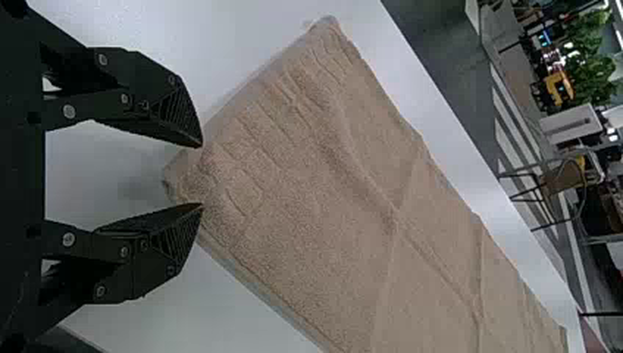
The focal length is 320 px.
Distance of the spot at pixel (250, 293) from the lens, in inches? Looks like 8.6 in.
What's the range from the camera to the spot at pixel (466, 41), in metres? I'd say 4.960 m.
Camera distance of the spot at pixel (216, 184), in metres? I'd estimate 0.224 m.
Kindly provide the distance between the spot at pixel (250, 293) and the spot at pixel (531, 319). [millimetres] I get 584 mm.
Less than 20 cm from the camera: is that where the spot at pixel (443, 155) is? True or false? false
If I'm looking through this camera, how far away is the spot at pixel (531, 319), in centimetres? I'd estimate 56.4 cm.
